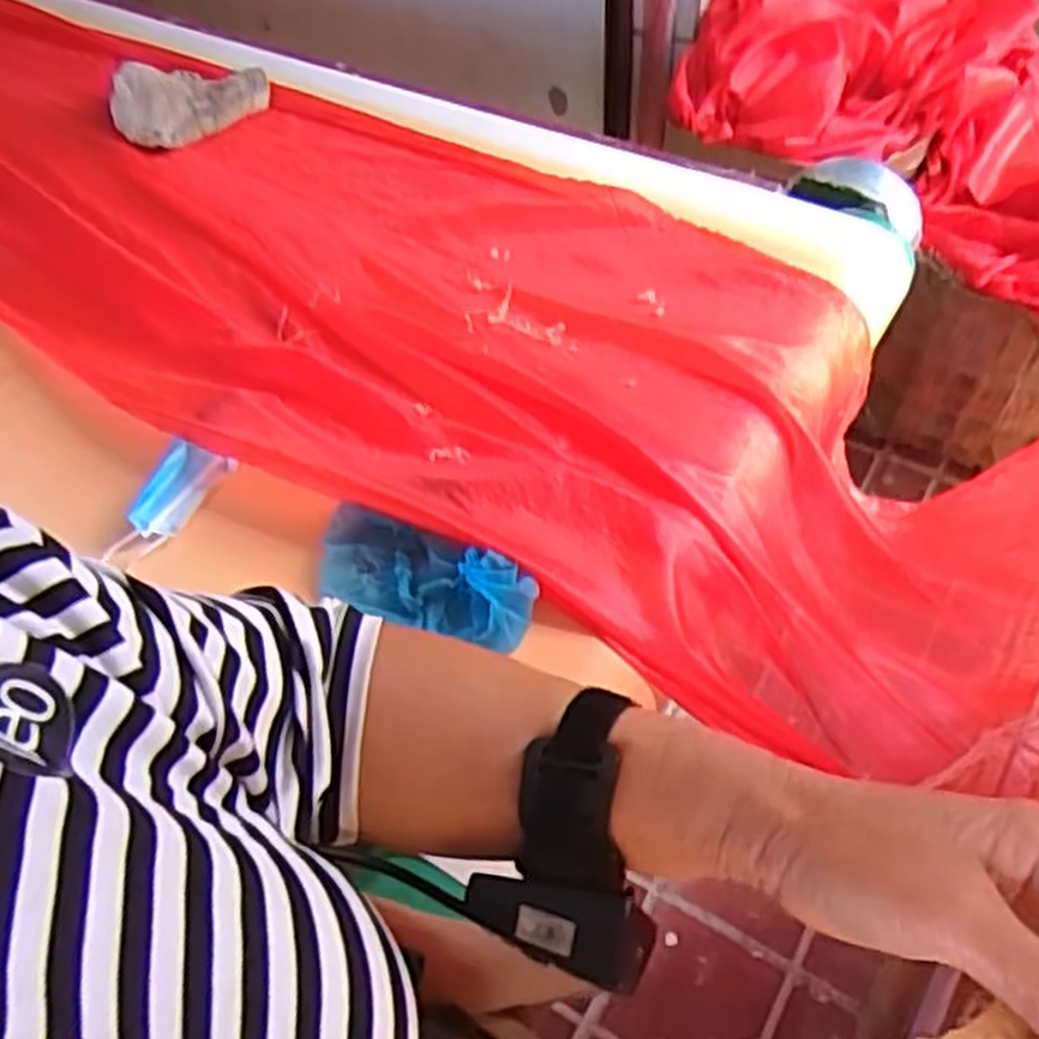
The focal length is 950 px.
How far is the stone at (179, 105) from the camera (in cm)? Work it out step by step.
Endpoints: (108, 98), (269, 106)
Actual size ≈ 21.5 cm
Apparent size = √((269 − 108)² + (106 − 98)²) = 161 px
Depth = focal length × actual size / apparent size = 950 × 21.5 / 161 = 126.9 cm
